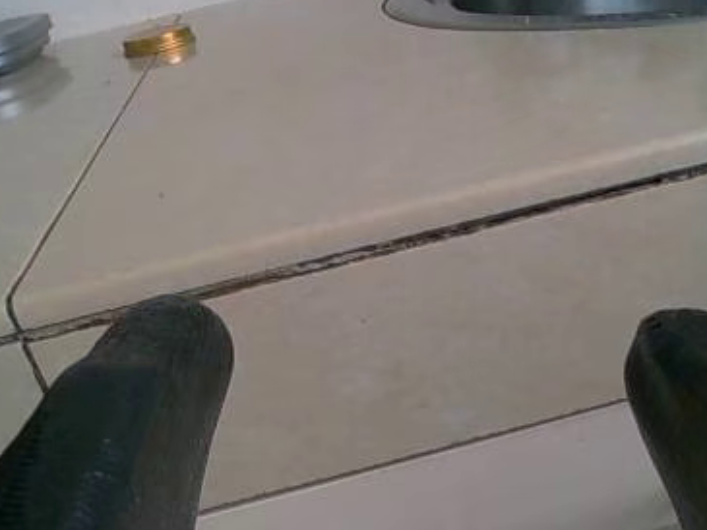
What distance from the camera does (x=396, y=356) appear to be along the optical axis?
22.9 cm

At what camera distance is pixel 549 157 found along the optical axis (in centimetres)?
22.5

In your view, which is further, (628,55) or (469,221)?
(628,55)

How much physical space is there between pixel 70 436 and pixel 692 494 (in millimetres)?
65

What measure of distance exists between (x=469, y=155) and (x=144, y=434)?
18.2cm

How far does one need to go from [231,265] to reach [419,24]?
28.1cm

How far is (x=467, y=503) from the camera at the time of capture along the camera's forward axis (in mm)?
264

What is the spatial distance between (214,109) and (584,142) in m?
0.190

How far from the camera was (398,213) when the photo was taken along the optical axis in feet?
0.707

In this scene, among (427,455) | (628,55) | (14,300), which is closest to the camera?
(14,300)

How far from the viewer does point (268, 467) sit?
0.792 feet

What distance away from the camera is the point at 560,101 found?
26.8cm

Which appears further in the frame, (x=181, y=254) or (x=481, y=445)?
(x=481, y=445)

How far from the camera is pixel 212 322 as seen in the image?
0.331ft

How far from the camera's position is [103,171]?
0.308 meters

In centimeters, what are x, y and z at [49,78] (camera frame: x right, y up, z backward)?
(-20.8, 12.8, -54.2)

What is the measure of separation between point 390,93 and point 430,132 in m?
0.062

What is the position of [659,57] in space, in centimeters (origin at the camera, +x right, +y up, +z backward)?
(11.5, 7.8, -29.1)

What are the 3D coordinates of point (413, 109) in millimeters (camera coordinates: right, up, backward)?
(22, 59, -296)

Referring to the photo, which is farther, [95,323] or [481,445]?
[481,445]

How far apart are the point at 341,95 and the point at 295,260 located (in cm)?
14.1

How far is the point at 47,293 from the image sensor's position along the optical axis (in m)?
0.214

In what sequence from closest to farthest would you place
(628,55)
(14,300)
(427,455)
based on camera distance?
(14,300)
(427,455)
(628,55)
